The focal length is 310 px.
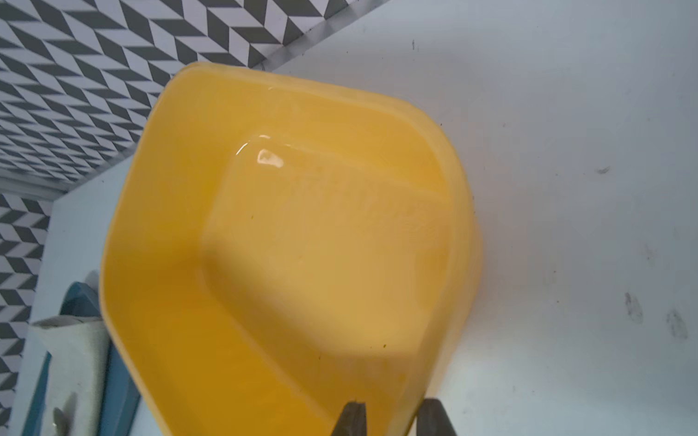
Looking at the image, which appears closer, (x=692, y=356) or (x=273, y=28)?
(x=692, y=356)

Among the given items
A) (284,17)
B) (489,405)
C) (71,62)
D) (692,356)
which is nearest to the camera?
(692,356)

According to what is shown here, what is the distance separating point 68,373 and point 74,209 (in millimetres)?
262

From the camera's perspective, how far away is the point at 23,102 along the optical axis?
349 mm

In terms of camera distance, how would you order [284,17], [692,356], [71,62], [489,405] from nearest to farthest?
[692,356] → [489,405] → [284,17] → [71,62]

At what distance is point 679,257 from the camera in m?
0.111

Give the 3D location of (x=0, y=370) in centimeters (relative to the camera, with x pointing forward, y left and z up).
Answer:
(55.4, 60.3, -24.7)

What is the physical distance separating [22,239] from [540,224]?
80.2 cm

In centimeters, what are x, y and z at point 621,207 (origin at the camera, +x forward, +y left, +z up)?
(12.4, -11.3, 0.4)

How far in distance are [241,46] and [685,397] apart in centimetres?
32.6

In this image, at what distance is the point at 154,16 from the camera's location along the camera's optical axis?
24.4 centimetres

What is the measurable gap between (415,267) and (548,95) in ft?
0.336

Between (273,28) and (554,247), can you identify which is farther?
(273,28)

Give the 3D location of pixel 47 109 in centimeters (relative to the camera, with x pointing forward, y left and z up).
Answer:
(36.1, 33.2, 11.1)

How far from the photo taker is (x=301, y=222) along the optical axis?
0.218m

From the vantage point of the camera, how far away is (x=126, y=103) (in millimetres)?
346

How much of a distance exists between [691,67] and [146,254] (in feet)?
1.030

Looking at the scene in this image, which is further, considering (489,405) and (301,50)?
(301,50)

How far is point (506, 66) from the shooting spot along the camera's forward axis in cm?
16.5

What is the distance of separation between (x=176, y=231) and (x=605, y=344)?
269mm

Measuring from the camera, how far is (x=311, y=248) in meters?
0.208

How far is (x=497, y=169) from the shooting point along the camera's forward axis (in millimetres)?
155

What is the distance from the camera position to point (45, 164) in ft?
1.611
